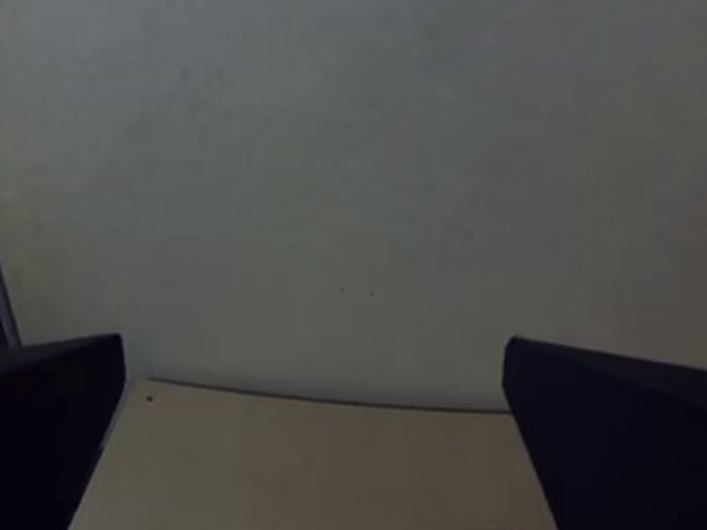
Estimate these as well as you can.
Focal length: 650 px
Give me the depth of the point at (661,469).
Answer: roughly 6.6 cm
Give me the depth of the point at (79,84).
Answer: roughly 55.3 cm
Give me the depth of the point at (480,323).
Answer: roughly 64.7 cm
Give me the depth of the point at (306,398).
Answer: roughly 70.9 cm
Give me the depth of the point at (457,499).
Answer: roughly 58.9 cm
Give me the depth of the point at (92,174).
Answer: roughly 59.8 cm
